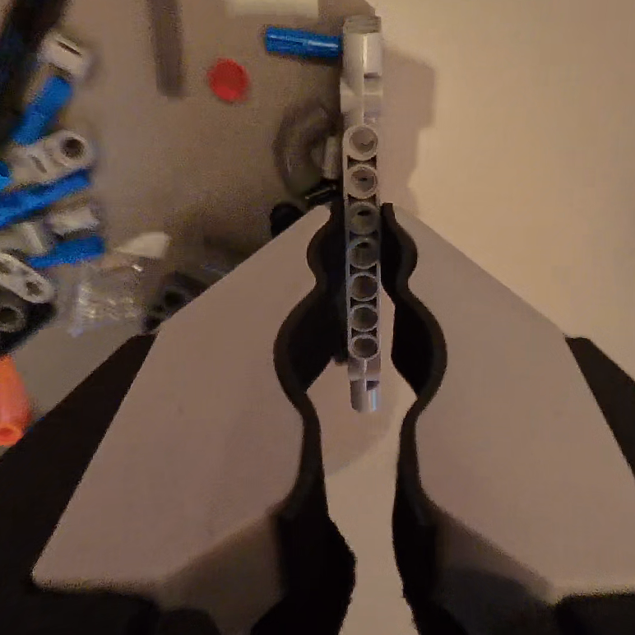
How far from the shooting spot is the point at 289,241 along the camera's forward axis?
116 mm

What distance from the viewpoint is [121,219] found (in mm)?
152

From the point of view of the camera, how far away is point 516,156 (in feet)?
0.508

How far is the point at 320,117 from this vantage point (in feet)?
0.469

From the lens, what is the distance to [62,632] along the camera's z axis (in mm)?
63

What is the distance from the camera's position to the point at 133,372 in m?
0.090

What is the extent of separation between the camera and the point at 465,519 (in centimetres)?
7.0

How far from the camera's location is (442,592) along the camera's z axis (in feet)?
0.249

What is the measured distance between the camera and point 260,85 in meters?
0.139

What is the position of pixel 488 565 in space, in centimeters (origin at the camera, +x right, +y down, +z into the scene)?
(1.8, 2.4, 6.7)
